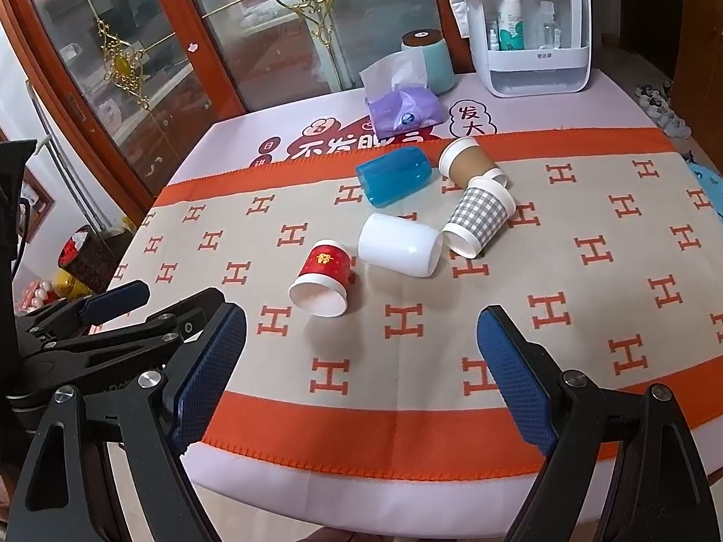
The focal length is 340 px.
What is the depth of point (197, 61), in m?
0.81
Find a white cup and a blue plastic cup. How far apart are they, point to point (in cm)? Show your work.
White cup: at (402, 246), depth ≈ 40.3 cm
Blue plastic cup: at (396, 174), depth ≈ 50.3 cm
Gap in the image plane ≈ 10.1 cm
Depth gap = 50.3 - 40.3 = 10.0 cm
Straight-line distance = √(gap in the image plane² + depth gap²) = √(10.1² + 10.0²) = 14.2 cm
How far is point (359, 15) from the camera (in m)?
0.74
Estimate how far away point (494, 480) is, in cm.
24.0
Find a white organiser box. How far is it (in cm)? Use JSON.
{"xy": [509, 73], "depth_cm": 61.6}
